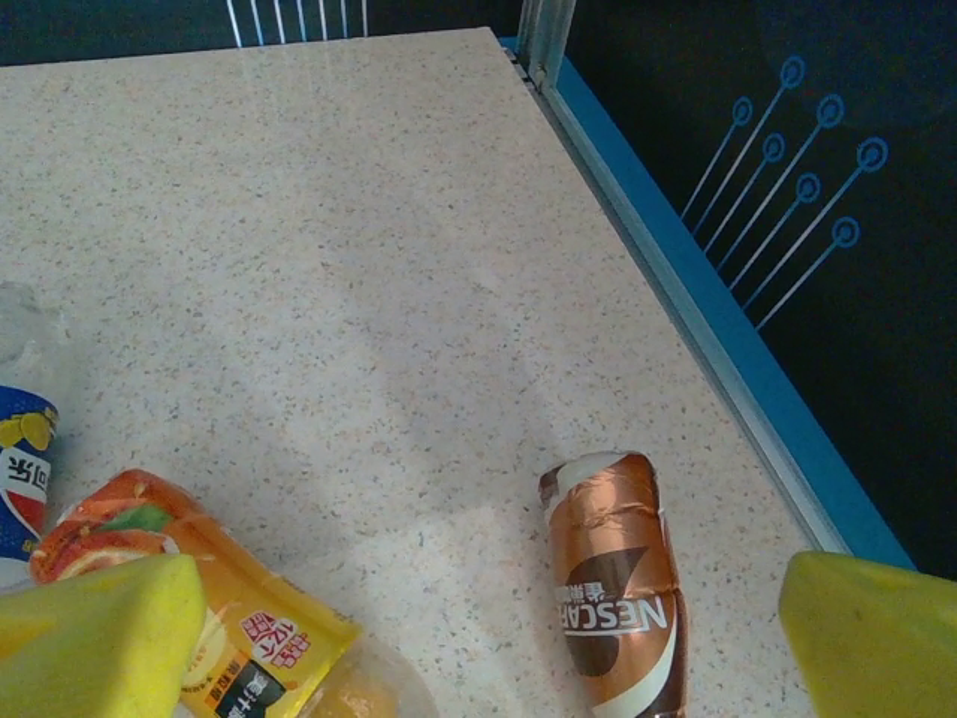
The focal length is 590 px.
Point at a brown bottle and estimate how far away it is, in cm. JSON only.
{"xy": [622, 617], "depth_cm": 23.7}
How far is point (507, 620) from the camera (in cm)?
28.5
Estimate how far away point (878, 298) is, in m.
0.318
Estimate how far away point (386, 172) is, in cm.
43.9
